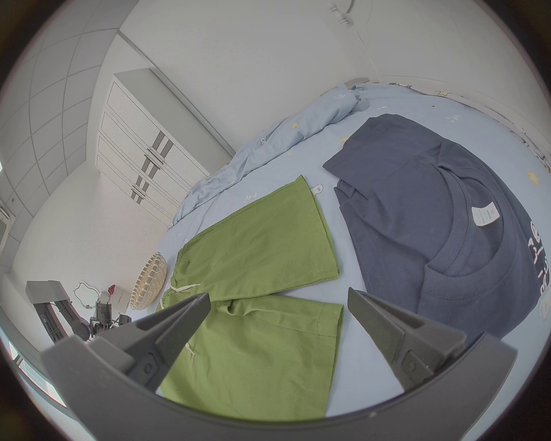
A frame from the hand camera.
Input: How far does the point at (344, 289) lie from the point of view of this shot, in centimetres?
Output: 15.4 centimetres from the camera.
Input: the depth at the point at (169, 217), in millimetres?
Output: 1954 millimetres.
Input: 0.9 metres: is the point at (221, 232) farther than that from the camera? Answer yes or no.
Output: No
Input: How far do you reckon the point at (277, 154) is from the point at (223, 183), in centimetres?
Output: Somewhere around 33.1 centimetres.
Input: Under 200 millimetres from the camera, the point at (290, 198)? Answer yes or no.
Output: No
